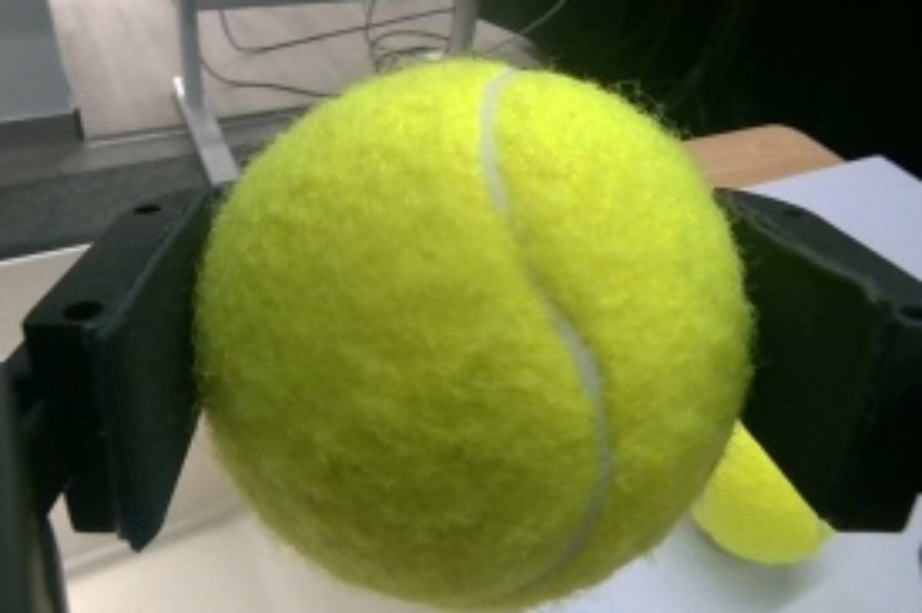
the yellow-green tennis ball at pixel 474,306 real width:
2.7 inches
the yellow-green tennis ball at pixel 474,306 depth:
2.9 inches
